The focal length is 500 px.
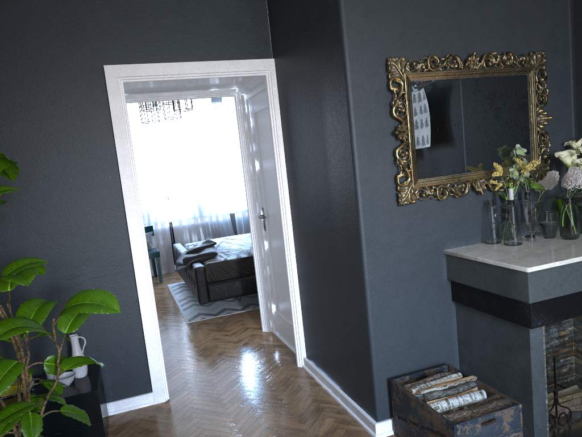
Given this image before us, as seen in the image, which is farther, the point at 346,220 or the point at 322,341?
the point at 322,341

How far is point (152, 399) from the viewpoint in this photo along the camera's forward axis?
3482 millimetres

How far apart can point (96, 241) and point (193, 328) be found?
2.03 metres

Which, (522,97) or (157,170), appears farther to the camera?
(157,170)

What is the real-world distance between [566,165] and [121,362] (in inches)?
120

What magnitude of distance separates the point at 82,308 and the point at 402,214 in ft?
5.42

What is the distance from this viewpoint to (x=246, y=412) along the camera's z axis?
3221mm

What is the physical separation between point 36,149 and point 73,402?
1.54 metres

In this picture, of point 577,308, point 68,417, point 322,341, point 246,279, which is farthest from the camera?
point 246,279

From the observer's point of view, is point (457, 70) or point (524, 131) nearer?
point (457, 70)

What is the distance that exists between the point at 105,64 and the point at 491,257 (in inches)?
102

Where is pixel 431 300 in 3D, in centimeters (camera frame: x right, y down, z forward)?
(79, 42, 284)

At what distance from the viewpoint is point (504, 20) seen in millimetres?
2837

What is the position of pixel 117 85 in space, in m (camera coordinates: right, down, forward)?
(-1.11, -0.90, 3.22)

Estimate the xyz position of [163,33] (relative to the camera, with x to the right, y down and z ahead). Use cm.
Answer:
(-84, -127, 332)

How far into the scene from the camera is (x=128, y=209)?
3307 millimetres

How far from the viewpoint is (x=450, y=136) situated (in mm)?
2764

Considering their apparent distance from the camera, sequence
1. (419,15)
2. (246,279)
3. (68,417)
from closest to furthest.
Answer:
1. (419,15)
2. (68,417)
3. (246,279)

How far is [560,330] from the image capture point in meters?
3.13

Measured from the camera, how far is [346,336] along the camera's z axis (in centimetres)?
304

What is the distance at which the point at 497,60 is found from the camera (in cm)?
280

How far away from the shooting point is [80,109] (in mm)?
3194

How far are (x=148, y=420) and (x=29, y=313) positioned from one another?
1353 mm
